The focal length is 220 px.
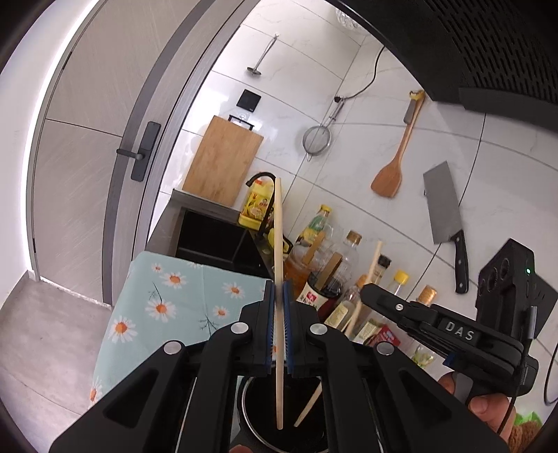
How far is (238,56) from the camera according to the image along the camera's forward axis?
2.330ft

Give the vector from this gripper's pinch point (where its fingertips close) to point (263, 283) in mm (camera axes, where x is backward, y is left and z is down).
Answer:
(-483, 50, 109)

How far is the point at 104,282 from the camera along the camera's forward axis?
94.7 centimetres

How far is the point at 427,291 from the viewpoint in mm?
332

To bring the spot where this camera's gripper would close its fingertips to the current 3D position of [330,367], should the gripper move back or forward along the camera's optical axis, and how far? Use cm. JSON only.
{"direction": "back", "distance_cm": 7.2}

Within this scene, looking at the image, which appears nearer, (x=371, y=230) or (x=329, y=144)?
(x=371, y=230)

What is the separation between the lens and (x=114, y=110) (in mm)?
638

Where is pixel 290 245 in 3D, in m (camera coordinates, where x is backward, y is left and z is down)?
(-0.849, -0.039, 0.048)

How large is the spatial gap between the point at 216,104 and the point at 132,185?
1.758 feet

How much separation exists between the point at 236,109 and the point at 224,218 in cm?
50.3

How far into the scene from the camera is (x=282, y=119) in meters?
0.906

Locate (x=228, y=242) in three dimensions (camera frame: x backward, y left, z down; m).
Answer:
(-0.988, 0.244, 0.040)

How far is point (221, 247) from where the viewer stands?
0.986 meters

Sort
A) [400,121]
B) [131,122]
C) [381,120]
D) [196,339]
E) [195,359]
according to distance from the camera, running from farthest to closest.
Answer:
[131,122], [381,120], [400,121], [196,339], [195,359]

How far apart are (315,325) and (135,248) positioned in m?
1.163

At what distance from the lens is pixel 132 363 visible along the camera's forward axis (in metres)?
0.215

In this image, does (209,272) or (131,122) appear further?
(131,122)

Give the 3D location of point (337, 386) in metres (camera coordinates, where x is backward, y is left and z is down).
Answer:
(-0.051, -0.017, 0.046)

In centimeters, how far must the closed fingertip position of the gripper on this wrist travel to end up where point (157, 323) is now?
30.7

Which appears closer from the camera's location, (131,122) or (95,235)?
(131,122)

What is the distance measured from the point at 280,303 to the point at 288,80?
1.033 metres

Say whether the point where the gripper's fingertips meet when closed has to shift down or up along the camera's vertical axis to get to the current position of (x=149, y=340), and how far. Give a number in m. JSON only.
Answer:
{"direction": "down", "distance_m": 0.139}

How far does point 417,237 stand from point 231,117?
33.39 inches

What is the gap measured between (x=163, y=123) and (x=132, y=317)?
0.828 meters

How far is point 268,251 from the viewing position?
33.33 inches

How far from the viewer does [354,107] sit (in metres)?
0.762

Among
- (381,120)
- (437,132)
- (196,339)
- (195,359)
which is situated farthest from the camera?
(381,120)
